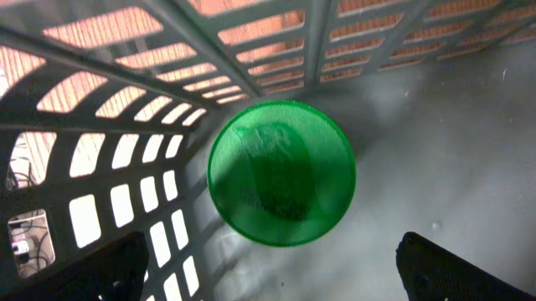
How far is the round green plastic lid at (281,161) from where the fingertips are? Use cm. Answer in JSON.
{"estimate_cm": 4}

